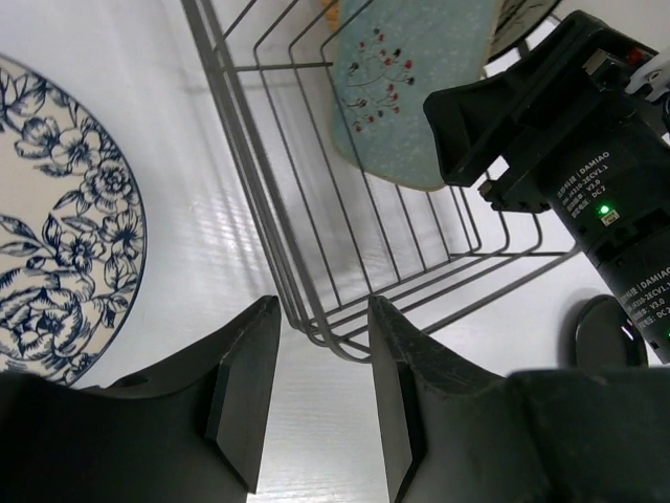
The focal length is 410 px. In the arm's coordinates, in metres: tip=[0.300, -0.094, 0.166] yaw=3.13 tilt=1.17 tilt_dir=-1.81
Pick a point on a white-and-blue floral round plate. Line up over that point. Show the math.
White-and-blue floral round plate: at (73, 236)
Going straight down, the gripper lands at: (223, 325)
Offset right in the picture ≈ -0.094 m
Offset up in the picture ≈ 0.050 m
Picture right, in the arm's axes = (cos(yaw), sin(yaw)) = (cos(3.13), sin(3.13)) = (-1.000, 0.012)
Picture up, in the arm's axes = (-sin(yaw), cos(yaw)) = (-0.012, -1.000)
Move = offset right * picture right + offset up * picture up = -0.094 * (-1.000, 0.012) + 0.050 * (-0.012, -1.000) = (0.093, -0.051) m
Goal = tip + move = (0.300, -0.094) + (0.093, -0.051) = (0.393, -0.145) m
Distance to move = sqrt(0.093^2 + (-0.051)^2) = 0.106 m
Lined up before moving (within 0.02 m)? 0.106 >= 0.02, so no
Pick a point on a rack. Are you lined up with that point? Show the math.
Rack: at (345, 235)
Going straight down, the gripper lands at: (223, 325)
Offset right in the picture ≈ 0.095 m
Offset up in the picture ≈ 0.076 m
Picture right, in the arm's axes = (cos(yaw), sin(yaw)) = (cos(3.13), sin(3.13)) = (-1.000, 0.012)
Picture up, in the arm's axes = (-sin(yaw), cos(yaw)) = (-0.012, -1.000)
Move = offset right * picture right + offset up * picture up = 0.095 * (-1.000, 0.012) + 0.076 * (-0.012, -1.000) = (-0.096, -0.075) m
Goal = tip + move = (0.300, -0.094) + (-0.096, -0.075) = (0.204, -0.169) m
Distance to move = sqrt((-0.096)^2 + (-0.075)^2) = 0.122 m
Lined up (within 0.02 m)? 0.122 >= 0.02, so no
